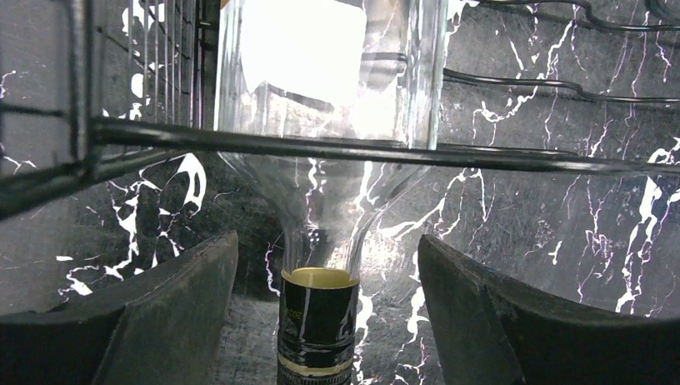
Question: How do the point at (x=99, y=372) and the point at (x=362, y=363) compare, which is closer to the camera?
Answer: point at (x=99, y=372)

Question: The point at (x=657, y=139) and the point at (x=302, y=248): which is further from the camera?
Answer: point at (x=657, y=139)

Question: Are the camera and the point at (x=620, y=181) separated by more than 5in? Yes or no?
Answer: yes

